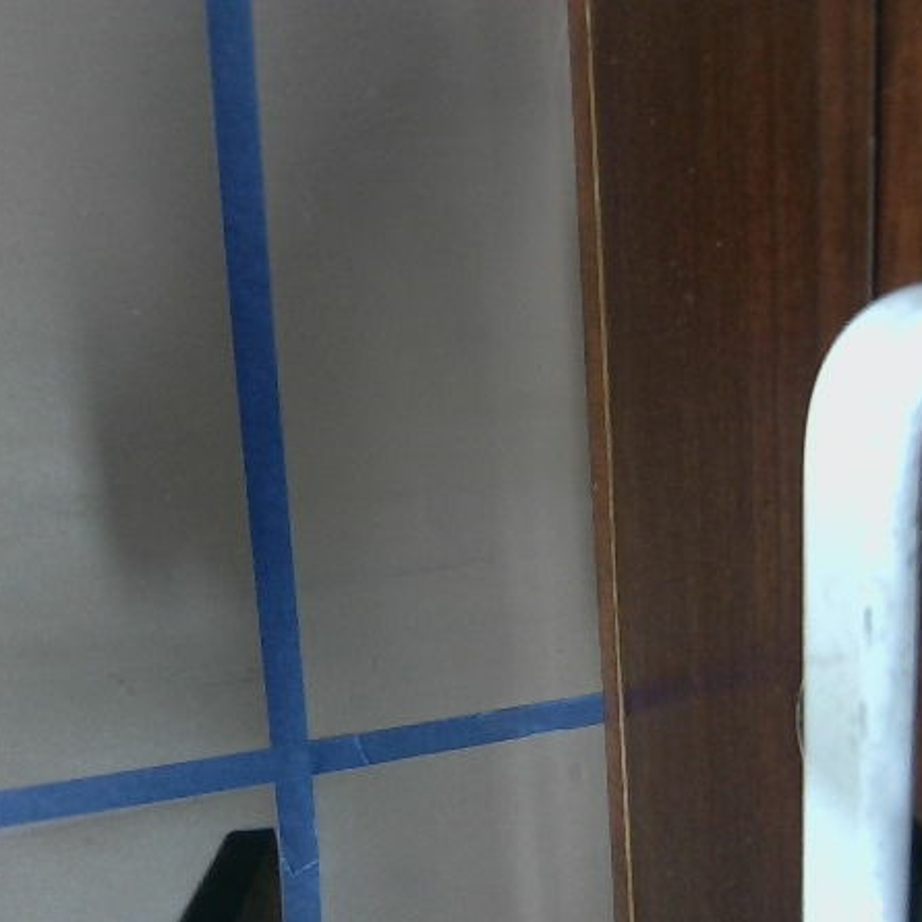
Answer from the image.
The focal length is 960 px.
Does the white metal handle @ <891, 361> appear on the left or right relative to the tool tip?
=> Hmm, right.
